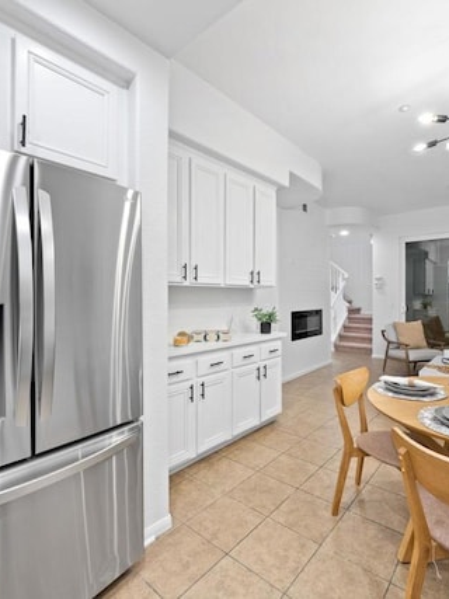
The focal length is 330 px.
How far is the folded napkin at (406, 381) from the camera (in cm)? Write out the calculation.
Endpoints: (379, 379), (436, 384)
Physical size ≈ 34.8 cm
Size in pixels = sqrt((436 - 379)^2 + (384 - 379)^2) = 57 px
Distance from the camera = focal length * physical size / size in pixels = 330 * 34.8 / 57 = 201.5 cm
